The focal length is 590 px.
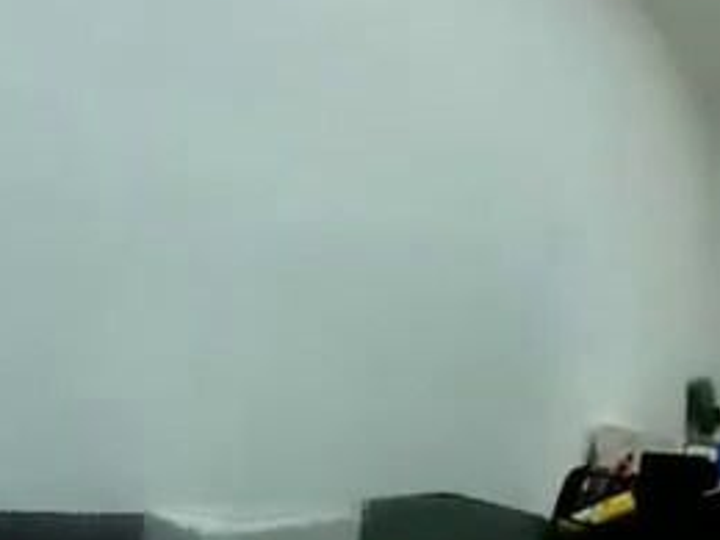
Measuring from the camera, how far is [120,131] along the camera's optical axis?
2.038 feet

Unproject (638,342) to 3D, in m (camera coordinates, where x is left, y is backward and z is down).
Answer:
(-0.811, -1.576, 0.177)

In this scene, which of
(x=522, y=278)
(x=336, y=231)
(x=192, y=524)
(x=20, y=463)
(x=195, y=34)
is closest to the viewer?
(x=192, y=524)

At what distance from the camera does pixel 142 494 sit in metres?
0.61

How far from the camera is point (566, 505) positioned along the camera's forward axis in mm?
726

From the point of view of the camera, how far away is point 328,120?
0.83 meters

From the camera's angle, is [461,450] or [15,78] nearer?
[15,78]

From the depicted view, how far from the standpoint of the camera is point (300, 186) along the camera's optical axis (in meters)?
0.79

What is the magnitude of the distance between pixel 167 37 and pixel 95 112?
0.456ft

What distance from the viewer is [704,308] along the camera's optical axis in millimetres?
2100

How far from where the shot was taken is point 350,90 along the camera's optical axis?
862 millimetres

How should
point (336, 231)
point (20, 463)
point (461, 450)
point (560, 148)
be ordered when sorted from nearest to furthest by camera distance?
1. point (20, 463)
2. point (336, 231)
3. point (461, 450)
4. point (560, 148)

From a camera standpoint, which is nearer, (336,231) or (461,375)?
(336,231)

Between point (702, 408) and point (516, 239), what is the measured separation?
147.8 cm

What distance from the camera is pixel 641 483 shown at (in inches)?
26.74

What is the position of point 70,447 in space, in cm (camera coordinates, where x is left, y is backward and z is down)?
(31.3, -55.8, 17.9)

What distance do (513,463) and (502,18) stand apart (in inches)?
37.03

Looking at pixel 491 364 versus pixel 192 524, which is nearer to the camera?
pixel 192 524

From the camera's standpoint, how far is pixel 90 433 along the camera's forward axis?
57.4cm

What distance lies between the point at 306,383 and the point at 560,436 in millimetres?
749

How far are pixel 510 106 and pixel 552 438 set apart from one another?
72.2 centimetres

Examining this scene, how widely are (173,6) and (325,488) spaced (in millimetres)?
686

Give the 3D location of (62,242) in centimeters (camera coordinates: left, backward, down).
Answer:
(31.2, -57.1, -4.1)
